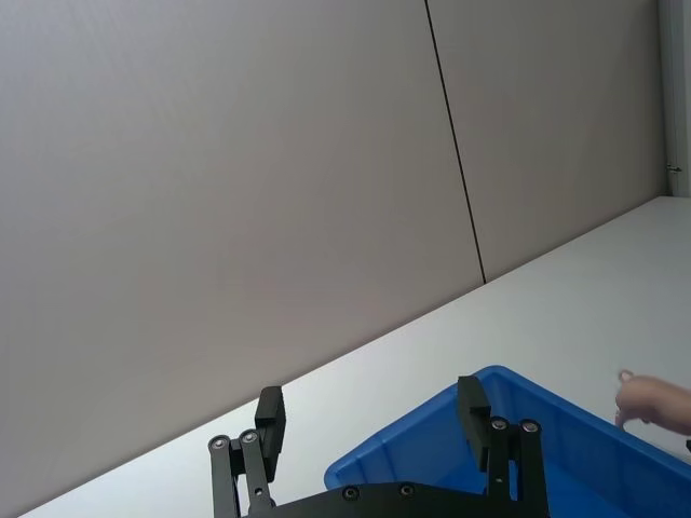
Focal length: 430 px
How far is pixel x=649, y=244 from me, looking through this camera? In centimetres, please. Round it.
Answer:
70
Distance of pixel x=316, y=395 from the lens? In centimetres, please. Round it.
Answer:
56
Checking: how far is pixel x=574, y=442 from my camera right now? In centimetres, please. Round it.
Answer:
33
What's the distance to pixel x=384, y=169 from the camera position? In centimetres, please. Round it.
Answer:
62
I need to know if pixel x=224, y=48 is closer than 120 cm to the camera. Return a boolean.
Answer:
true
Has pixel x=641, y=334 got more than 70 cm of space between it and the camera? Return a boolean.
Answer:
false
